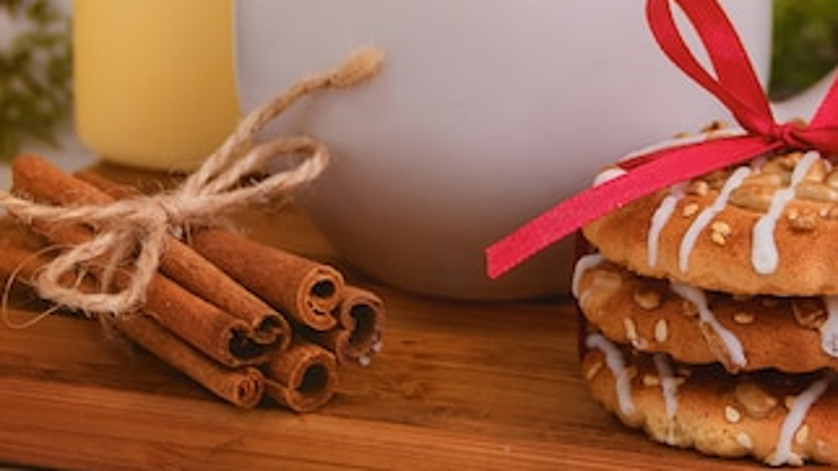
Prompt: How far does the cookie with icing located at <782, 321> lie from the point of view of this shot?
Response: 55.1 centimeters

Prompt: How much distance separates the camera from the twine string located at <167, 212>?
Response: 59.5 centimeters

Prompt: Depth of the spot at <810, 167> from the viewer?
Response: 56.8 centimeters

